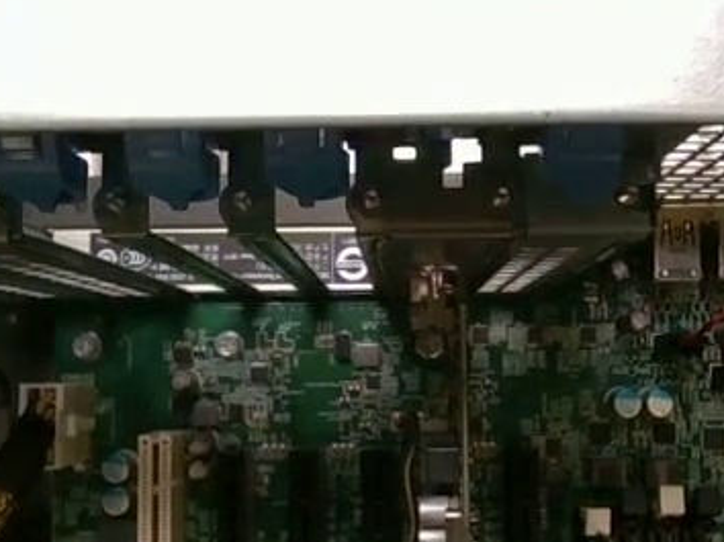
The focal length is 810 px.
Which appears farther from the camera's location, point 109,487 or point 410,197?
point 109,487

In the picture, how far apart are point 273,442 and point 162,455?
0.103 feet

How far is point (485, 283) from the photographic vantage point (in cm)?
20.1

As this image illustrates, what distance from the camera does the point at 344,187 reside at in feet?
0.408

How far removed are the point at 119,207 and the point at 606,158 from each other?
75 mm

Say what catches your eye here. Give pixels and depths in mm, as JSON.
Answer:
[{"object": "gpu", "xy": [438, 498], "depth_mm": 173}]

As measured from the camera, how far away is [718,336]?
22.7 cm

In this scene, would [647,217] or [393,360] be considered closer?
[647,217]

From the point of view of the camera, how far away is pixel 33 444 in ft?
0.607

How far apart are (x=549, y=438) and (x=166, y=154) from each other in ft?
0.504

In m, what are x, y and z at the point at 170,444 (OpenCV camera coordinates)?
(-0.052, 0.048, 0.220)

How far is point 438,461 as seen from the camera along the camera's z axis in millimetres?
171

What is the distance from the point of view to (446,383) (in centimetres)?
23.3

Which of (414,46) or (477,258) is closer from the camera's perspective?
(414,46)

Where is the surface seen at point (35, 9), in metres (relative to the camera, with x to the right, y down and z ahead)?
(-0.035, -0.028, 0.090)

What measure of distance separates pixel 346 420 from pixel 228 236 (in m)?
0.106

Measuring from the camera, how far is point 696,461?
8.91 inches

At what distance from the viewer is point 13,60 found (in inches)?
3.53
